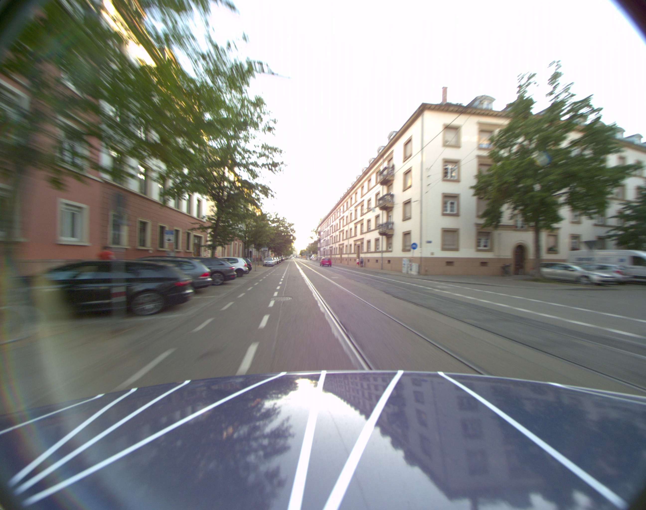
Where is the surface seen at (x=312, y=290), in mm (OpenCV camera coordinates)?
(-558, 1597, 10957)

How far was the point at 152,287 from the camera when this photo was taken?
6008 mm

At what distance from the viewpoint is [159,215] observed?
16.5 meters

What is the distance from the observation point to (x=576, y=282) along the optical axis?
1568 centimetres

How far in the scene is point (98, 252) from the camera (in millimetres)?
11377

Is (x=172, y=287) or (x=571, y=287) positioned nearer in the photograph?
(x=172, y=287)

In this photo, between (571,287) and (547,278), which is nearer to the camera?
(571,287)

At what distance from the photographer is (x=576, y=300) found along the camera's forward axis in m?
9.65

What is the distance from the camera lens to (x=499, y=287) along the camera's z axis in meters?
13.9

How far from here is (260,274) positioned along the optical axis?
21.5 metres

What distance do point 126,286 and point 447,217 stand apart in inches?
876

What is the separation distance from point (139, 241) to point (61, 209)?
531 cm

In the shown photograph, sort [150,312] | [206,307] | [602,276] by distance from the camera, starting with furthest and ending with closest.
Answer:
[602,276] → [206,307] → [150,312]

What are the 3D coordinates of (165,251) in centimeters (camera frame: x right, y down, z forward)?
(-1201, -46, 1716)

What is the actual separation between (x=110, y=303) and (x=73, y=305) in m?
0.64

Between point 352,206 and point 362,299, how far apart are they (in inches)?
1501

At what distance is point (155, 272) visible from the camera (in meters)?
6.28

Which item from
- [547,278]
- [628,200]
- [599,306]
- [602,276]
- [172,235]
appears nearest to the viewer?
[599,306]

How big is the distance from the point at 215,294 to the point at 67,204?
7.44 metres

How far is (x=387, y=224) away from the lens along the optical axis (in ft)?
87.2

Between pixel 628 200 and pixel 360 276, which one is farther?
pixel 628 200

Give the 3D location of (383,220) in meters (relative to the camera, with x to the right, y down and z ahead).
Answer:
(7.66, -4.82, 29.21)

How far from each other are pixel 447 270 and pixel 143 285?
21649 millimetres
